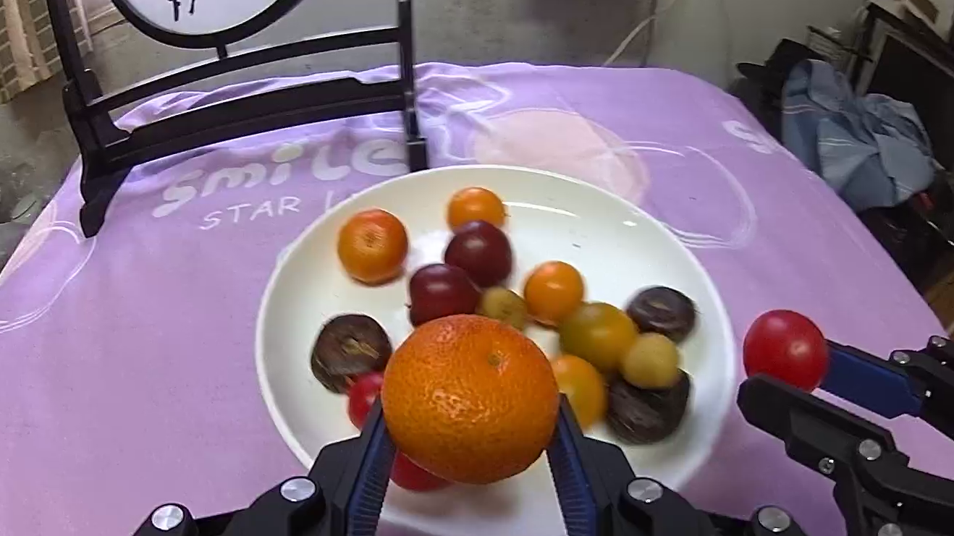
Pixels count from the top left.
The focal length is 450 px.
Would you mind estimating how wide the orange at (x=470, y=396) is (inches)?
1.6 inches
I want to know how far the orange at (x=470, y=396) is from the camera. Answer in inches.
Roughly 3.7 inches.
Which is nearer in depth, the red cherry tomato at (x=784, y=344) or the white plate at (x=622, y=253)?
Going with the red cherry tomato.
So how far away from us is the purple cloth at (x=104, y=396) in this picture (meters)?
Depth: 0.204 meters.
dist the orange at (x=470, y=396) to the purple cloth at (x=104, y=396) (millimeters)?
It's about 258 millimeters.
